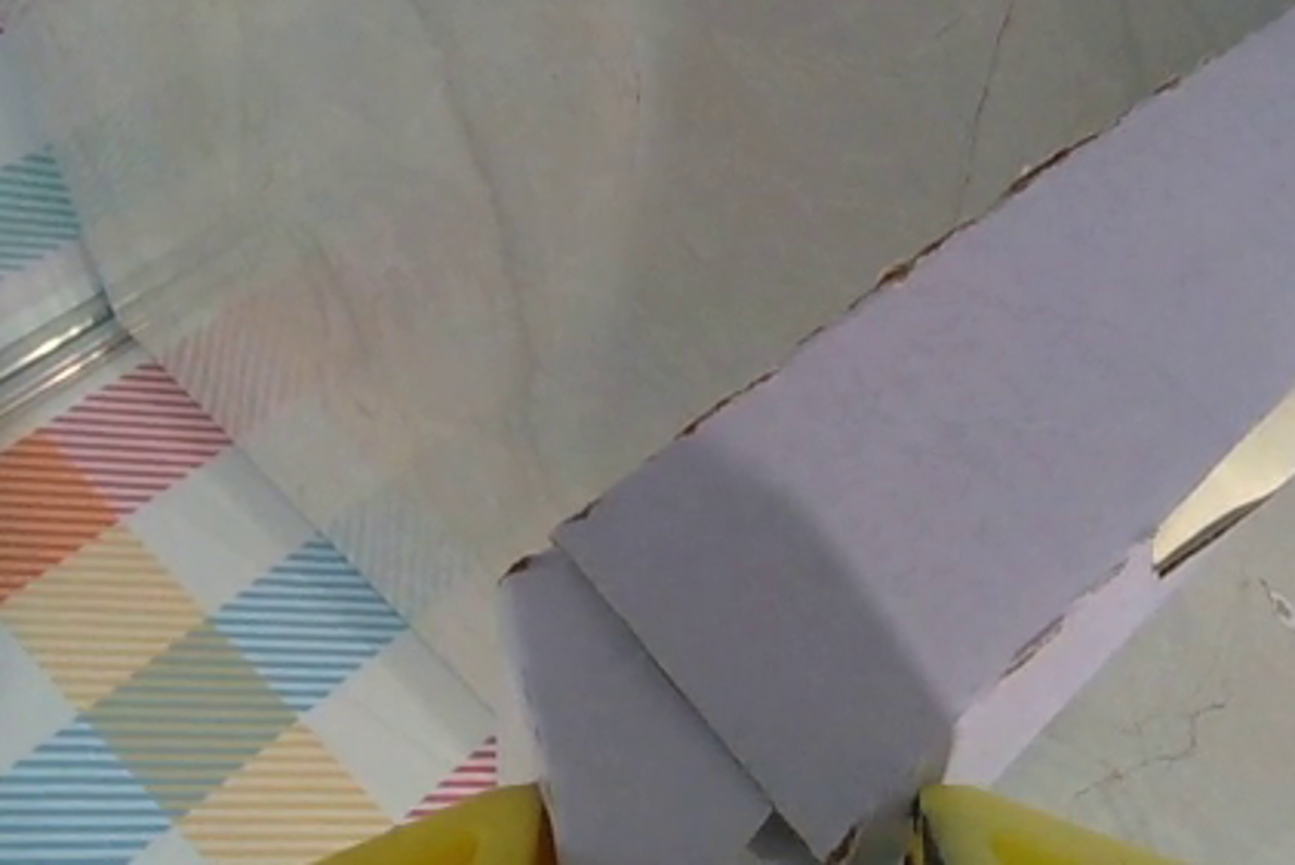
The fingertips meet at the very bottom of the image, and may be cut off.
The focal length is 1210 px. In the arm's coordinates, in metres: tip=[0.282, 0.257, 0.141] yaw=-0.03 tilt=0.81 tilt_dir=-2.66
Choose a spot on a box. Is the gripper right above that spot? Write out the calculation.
Box: pixel (1102, 361)
Spot straight below the gripper: (737, 851)
Offset right in the picture ≈ -0.001 m
Offset up in the picture ≈ 0.017 m
Picture right, in the arm's axes = (cos(yaw), sin(yaw)) = (cos(-0.03), sin(-0.03)) = (1.000, -0.030)
Picture up, in the arm's axes = (-sin(yaw), cos(yaw)) = (0.030, 1.000)
Move = offset right * picture right + offset up * picture up = -0.001 * (1.000, -0.030) + 0.017 * (0.030, 1.000) = (0.000, 0.017) m
Target = tip + move = (0.282, 0.257) + (0.000, 0.017) = (0.282, 0.274) m
Length of the move = sqrt(0.000^2 + 0.017^2) = 0.017 m
Lined up (within 0.02 m)? 0.017 < 0.02, so yes
